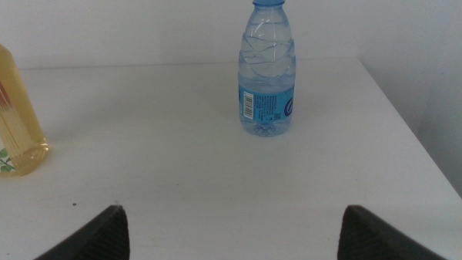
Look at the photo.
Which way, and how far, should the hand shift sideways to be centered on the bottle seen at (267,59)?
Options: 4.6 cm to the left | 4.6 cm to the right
4.6 cm to the right
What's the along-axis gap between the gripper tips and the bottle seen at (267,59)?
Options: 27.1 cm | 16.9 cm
27.1 cm
